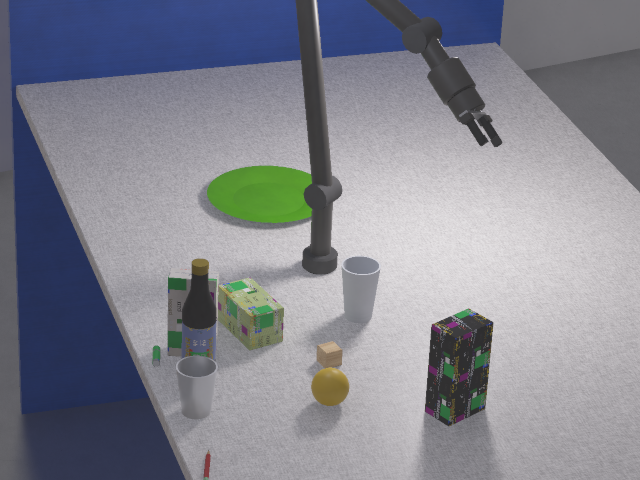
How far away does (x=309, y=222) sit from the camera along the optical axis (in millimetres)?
4237

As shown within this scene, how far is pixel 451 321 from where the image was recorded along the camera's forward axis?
3565 mm

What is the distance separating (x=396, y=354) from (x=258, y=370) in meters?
0.260

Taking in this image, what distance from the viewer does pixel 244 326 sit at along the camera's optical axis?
3.788 metres

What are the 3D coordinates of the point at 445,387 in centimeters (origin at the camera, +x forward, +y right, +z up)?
(357.6, 21.5, -25.3)

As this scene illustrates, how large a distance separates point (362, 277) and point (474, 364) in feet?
1.142

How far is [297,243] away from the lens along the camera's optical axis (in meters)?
4.157

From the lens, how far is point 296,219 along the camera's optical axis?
13.814 feet

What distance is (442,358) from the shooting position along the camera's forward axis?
3.559 metres

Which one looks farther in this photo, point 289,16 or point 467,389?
point 289,16

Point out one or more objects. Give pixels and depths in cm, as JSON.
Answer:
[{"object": "plate", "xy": [262, 194], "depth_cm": 432.7}, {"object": "box", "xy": [250, 313], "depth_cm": 376.7}]

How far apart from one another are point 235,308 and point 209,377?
0.283 m

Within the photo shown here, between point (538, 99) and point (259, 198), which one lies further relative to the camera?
point (538, 99)

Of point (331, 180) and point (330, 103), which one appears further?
point (330, 103)

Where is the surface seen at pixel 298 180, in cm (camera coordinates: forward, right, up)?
(437.6, -4.5, 12.5)

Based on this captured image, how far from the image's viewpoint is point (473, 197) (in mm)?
4365

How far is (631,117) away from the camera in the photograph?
687.4 centimetres

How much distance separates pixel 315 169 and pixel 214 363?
542 millimetres
